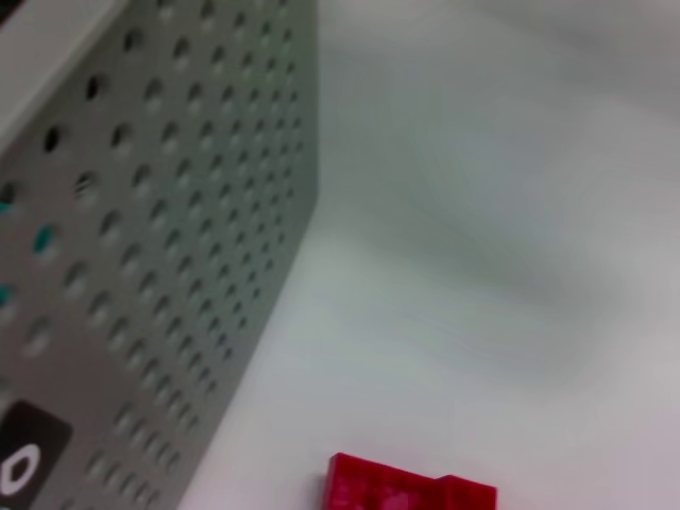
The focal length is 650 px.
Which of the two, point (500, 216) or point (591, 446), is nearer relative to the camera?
point (591, 446)

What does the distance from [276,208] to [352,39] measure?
141mm

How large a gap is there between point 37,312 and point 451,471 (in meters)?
0.143

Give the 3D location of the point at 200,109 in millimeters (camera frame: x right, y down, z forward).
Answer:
(-25, -28, 120)

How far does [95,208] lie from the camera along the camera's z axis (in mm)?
98

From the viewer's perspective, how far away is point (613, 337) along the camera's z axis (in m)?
0.219

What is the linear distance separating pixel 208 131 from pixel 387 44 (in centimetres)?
18.8

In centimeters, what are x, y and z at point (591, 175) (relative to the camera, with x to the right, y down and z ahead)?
(10.0, -3.2, 25.3)

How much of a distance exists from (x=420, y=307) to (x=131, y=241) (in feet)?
0.439

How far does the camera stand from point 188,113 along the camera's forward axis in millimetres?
116

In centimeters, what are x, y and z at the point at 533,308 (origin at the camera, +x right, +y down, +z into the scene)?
(6.9, 1.7, 22.5)

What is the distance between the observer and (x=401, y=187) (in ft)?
0.829

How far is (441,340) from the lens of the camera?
22.0cm

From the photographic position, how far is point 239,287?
173 millimetres

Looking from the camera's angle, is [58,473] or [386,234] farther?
[386,234]

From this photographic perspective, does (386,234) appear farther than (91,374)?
Yes

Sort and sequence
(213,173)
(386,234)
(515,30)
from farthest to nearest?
(515,30) → (386,234) → (213,173)

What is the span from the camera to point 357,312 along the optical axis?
0.226m

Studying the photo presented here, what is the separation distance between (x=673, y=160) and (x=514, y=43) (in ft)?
0.281

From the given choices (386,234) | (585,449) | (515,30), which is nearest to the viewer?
(585,449)

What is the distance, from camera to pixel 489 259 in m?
0.235

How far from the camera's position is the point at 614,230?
0.240 metres

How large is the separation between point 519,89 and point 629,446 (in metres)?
0.151
